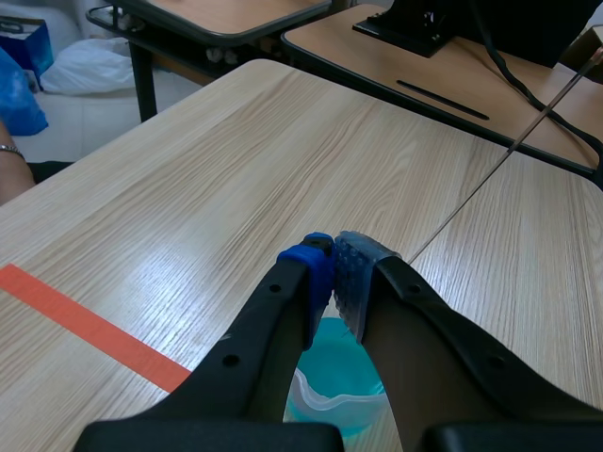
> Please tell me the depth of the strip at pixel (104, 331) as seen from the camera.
28.8 centimetres
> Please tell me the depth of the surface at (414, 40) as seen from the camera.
78.8 centimetres
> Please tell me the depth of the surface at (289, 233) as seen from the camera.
38.6 centimetres
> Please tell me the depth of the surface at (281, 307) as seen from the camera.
7.7 centimetres
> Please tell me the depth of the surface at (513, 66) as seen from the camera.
80.5 centimetres
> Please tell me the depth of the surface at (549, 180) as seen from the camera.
52.8 centimetres
